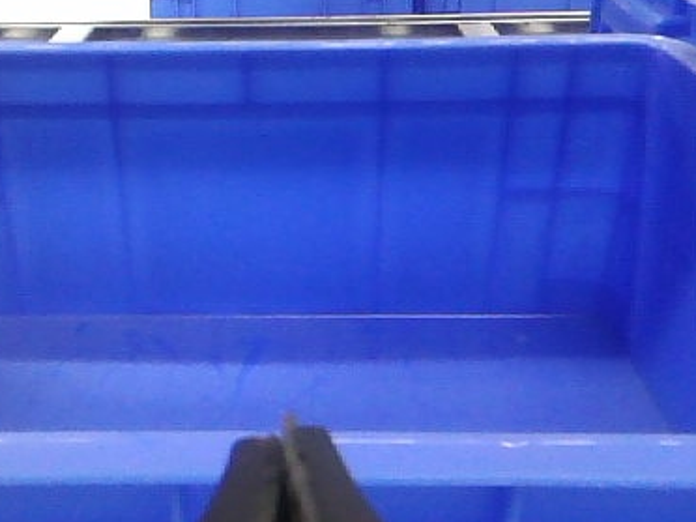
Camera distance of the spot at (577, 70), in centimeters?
47.5
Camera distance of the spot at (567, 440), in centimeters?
19.5
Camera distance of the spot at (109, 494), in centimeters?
18.9
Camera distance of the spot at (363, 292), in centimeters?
52.6
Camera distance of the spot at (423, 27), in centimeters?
115.4
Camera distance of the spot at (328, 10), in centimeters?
152.8
